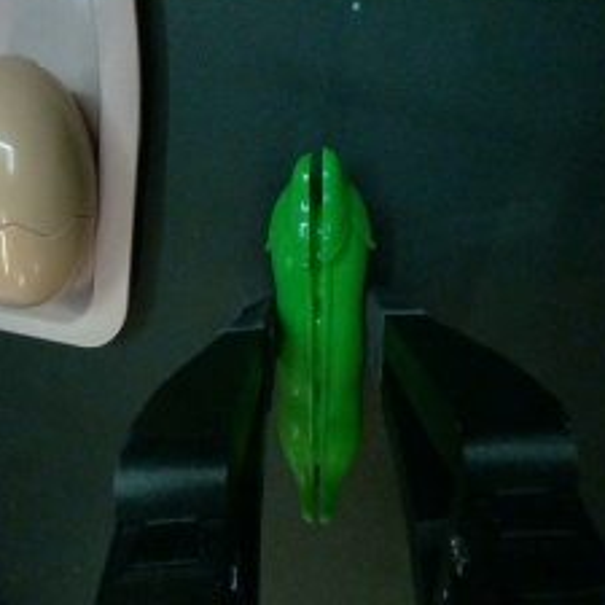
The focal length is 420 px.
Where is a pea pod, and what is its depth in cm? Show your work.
Location: (321, 237)
Edge pixels: (280, 334), (361, 334)
Apparent size = 361 - 280 = 81 px
Physical size: about 2.5 cm
Distance = focal length * physical size / apparent size = 420 * 2.5 / 81 = 13.0 cm
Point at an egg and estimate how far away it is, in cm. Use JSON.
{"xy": [25, 165], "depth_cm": 12.4}
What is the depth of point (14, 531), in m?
0.23
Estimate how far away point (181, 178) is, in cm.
16.4
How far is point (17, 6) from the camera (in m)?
0.16
